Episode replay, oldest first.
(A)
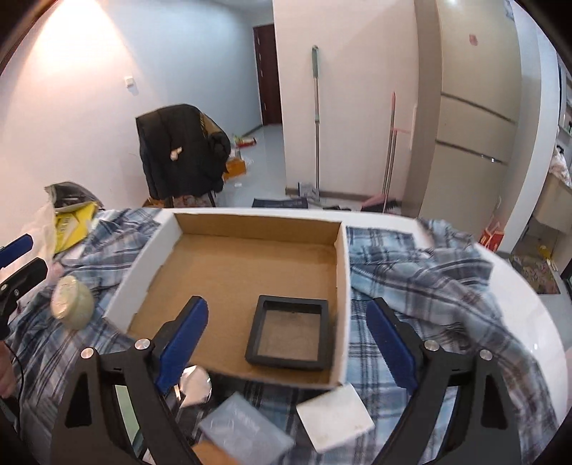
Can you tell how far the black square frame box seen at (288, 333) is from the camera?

0.198 meters

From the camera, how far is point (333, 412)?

0.125 meters

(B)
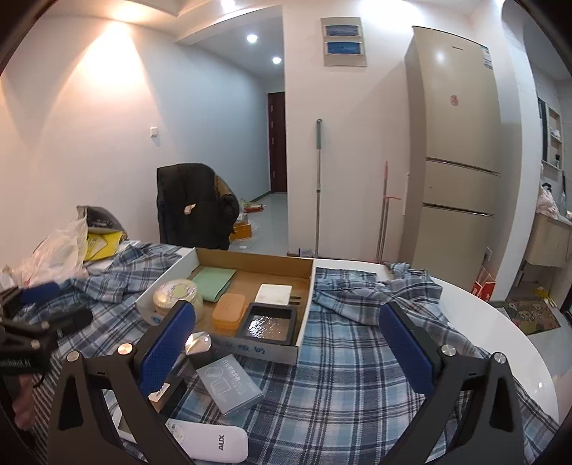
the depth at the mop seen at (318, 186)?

1.613 meters

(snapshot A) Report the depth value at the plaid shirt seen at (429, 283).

0.195 meters

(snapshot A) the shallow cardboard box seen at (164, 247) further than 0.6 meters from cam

No

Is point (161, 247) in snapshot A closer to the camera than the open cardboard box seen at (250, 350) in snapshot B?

No

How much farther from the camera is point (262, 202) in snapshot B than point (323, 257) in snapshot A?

3.638 meters

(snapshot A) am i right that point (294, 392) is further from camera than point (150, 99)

No

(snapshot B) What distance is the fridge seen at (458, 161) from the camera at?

0.836 meters

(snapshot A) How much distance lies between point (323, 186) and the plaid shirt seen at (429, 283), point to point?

1.547 meters

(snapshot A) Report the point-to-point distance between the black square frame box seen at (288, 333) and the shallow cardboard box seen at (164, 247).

0.202 meters

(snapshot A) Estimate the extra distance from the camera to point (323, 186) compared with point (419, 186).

0.569 meters

